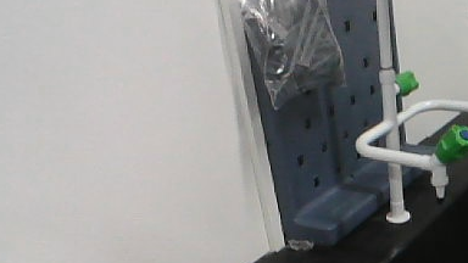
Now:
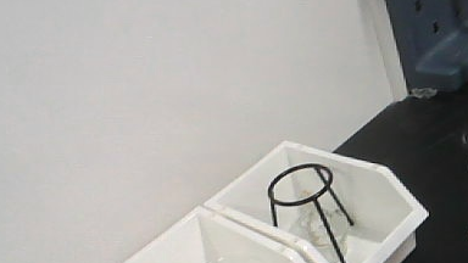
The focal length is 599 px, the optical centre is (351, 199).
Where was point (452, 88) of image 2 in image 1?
[329, 242]
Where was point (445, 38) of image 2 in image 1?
[325, 193]
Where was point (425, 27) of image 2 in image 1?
[307, 181]
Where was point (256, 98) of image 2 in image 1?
[116, 242]
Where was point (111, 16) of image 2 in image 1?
out of view
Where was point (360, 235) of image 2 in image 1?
out of view
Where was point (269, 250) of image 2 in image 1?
out of view
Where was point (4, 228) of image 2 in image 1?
out of view
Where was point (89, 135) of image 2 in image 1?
out of view
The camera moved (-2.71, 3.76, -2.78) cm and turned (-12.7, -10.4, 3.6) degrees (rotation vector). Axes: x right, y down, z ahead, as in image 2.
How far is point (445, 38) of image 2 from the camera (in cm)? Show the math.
Same point in image 1: (325, 193)
Lens distortion: small
Corrected for the turn = (325, 193) rotated by (12.7, 10.4, -3.6) degrees = (431, 55)
Parallax in y = 55 − 38 = 17 px
Pixels from centre = 55 − 199 = -144 px
Depth = (focal length × move down − pixels from centre × move ahead) ÷ parallax = (599 × 3.76 − (-144) × (-2.78)) ÷ 17 = (2252.24 − 400.32) ÷ 17 = 1851.92 ÷ 17 = 108.9 cm
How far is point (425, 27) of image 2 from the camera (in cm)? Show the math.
Same point in image 1: (307, 181)
Lens distortion: small
Corrected for the turn = (307, 181) rotated by (12.7, 10.4, -3.6) degrees = (411, 44)
Parallax in y = 44 − 27 = 17 px
Pixels from centre = 44 − 199 = -155 px
Depth = (focal length × move down − pixels from centre × move ahead) ÷ parallax = (599 × 3.76 − (-155) × (-2.78)) ÷ 17 = (2252.24 − 430.9) ÷ 17 = 1821.34 ÷ 17 = 107.1 cm
